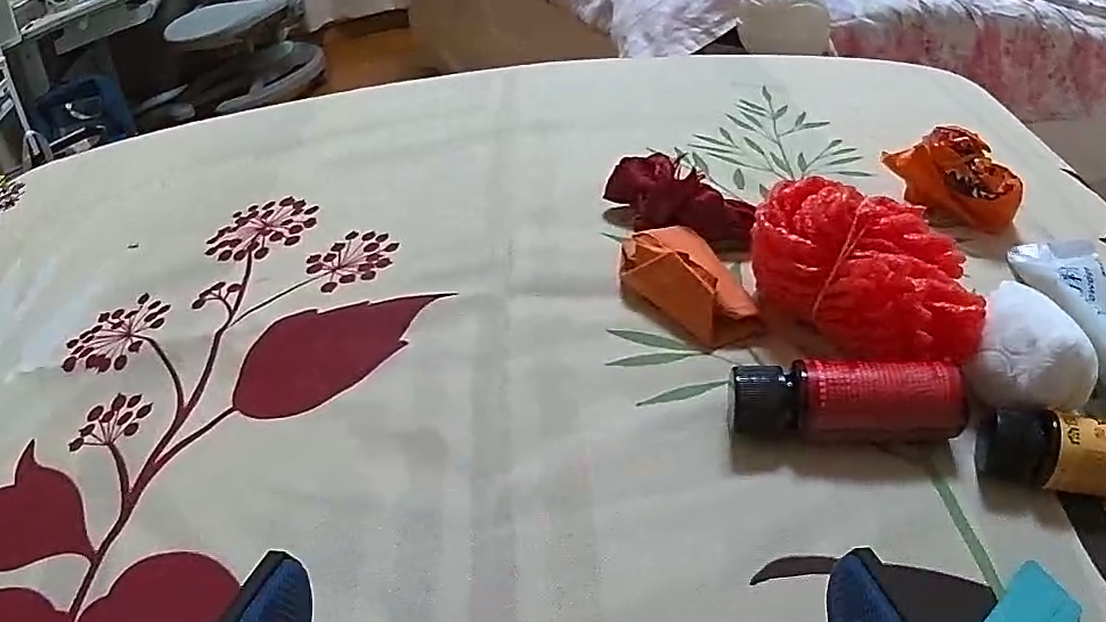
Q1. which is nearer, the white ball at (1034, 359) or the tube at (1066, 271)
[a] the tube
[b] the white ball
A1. [b]

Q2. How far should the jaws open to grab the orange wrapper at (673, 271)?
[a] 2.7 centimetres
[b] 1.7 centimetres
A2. [a]

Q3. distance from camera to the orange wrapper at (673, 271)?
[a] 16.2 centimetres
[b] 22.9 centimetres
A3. [b]

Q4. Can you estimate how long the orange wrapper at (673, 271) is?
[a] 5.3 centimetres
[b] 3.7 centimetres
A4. [a]

